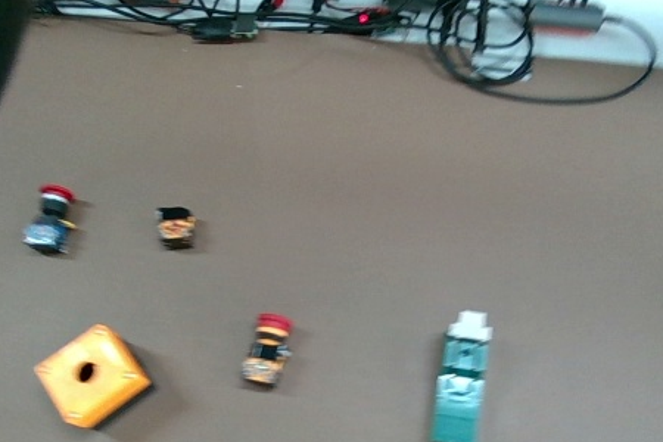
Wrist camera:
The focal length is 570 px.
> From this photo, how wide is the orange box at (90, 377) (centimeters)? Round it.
9 centimeters, roughly.
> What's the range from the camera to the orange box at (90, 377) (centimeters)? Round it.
Roughly 58 centimeters.
